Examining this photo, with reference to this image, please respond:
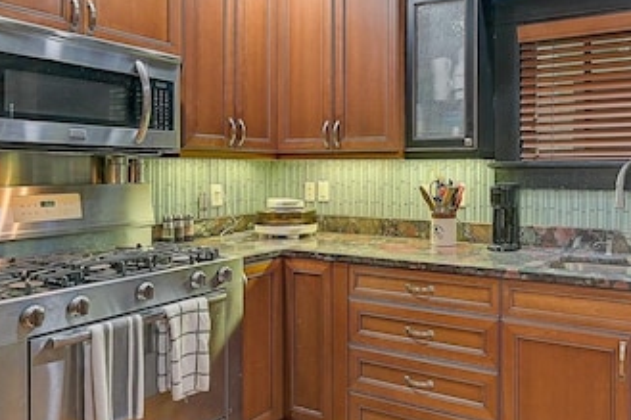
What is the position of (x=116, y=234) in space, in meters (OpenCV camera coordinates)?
(-0.87, 0.10, 2.74)

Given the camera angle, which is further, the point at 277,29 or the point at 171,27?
the point at 277,29

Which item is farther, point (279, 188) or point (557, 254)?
point (279, 188)

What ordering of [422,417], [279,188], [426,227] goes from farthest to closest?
[279,188] → [426,227] → [422,417]

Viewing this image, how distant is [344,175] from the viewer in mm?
3364

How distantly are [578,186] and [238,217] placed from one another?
1.88 m

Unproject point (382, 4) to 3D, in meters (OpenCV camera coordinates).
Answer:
(0.34, -1.02, 2.77)

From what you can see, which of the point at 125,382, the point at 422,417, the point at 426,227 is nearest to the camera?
the point at 125,382

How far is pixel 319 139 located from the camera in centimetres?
304

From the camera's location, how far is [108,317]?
6.65 ft

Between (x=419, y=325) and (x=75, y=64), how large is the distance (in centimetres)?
166

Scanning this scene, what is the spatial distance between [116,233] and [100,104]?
26.3 inches

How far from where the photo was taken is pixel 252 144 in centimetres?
305

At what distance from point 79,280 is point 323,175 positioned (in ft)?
5.60

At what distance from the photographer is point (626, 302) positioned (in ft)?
6.16

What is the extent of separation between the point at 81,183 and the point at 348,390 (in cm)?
146

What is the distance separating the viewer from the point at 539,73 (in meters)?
2.62

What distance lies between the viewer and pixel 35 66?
2.10 m

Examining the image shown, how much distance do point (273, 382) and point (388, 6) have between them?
1.89 metres

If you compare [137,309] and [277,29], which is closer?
[137,309]

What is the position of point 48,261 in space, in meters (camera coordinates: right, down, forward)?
(-0.97, 0.18, 2.32)

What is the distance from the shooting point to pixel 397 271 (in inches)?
96.6

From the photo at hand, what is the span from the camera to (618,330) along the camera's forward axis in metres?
1.90
